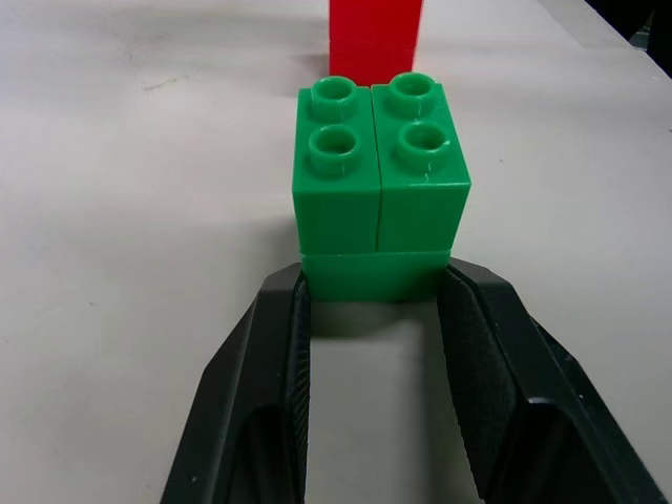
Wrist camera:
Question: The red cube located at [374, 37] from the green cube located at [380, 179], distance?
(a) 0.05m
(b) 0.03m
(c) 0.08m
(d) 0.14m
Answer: (c) 0.08m

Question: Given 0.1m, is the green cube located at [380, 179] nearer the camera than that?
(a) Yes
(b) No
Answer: (a) Yes

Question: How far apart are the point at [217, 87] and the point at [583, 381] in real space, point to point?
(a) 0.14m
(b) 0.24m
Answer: (a) 0.14m

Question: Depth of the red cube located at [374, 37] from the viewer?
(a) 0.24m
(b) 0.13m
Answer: (b) 0.13m

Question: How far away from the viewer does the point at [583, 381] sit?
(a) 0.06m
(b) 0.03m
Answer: (a) 0.06m

